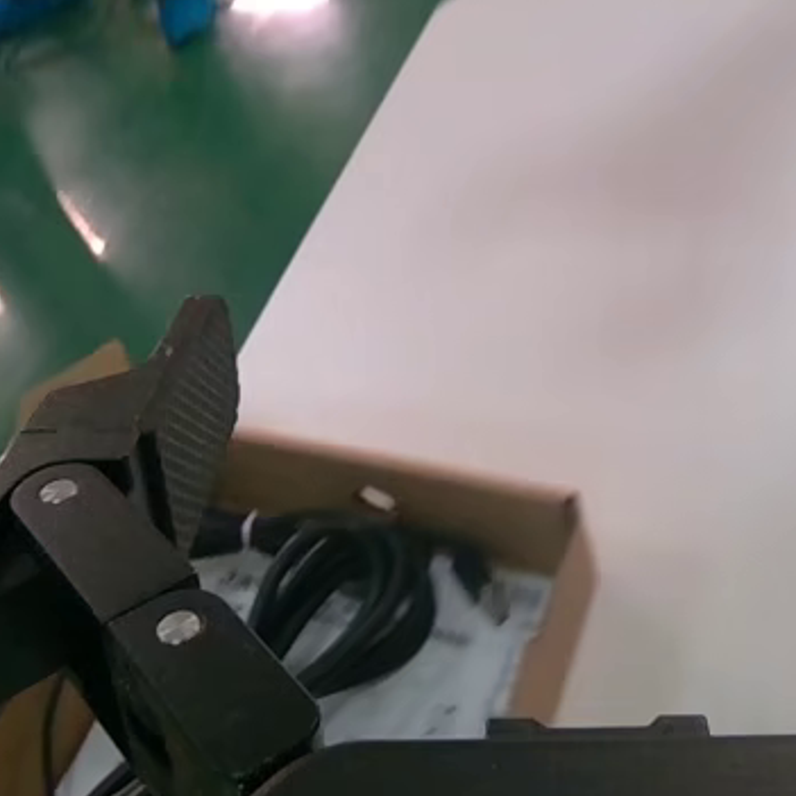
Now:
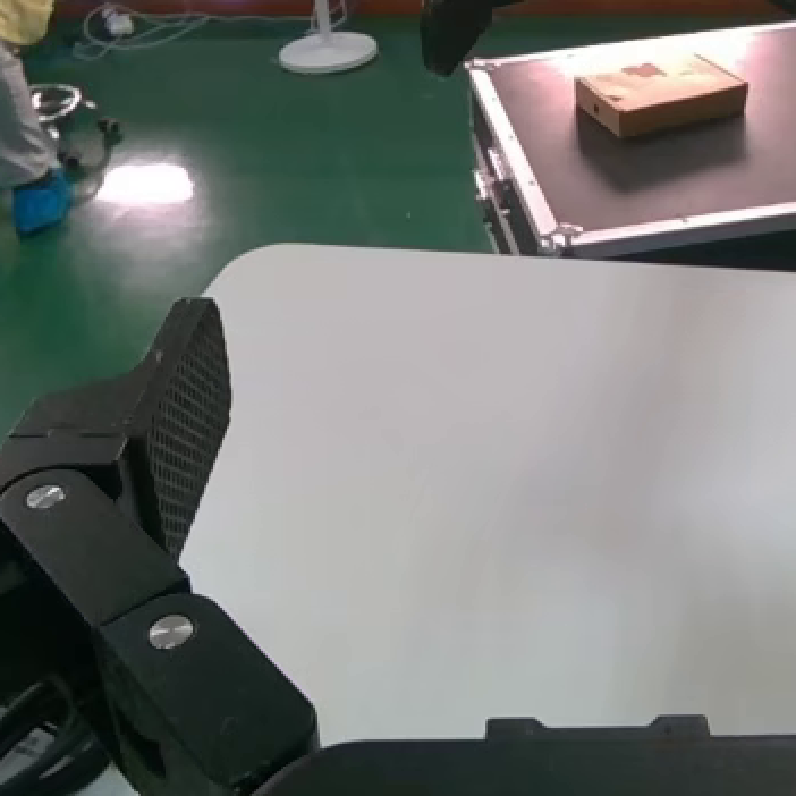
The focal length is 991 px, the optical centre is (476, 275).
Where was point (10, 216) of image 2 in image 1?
[158, 28]
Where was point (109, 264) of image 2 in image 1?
[266, 66]
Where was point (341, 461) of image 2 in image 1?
[645, 225]
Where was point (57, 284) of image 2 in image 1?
[218, 92]
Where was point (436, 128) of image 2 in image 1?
out of view
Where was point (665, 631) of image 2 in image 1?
out of view
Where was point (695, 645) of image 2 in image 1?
out of view
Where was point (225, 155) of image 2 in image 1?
out of view
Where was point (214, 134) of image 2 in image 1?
out of view
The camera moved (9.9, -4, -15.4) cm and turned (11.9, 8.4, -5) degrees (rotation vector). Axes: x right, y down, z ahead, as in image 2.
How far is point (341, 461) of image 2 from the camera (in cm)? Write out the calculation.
Match in image 1: (645, 225)
Lens distortion: small
With the camera's turn undone = (645, 225) rotated by (-11.9, -8.4, 5) degrees = (494, 440)
Parallax in x = 494 - 341 = 153 px
Pixels from centre = 494 - 476 = 18 px
Depth = (focal length * move right - pixels from centre * move ahead) / parallax = (991 * 9.9 - 18 * (-15.4)) / 153 = (9810.9 - (-277.2)) / 153 = 10088.1 / 153 = 65.9 cm
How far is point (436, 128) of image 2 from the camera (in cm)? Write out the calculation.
Match in image 1: out of view, so can't triangulate
Estimated depth: about 312.0 cm
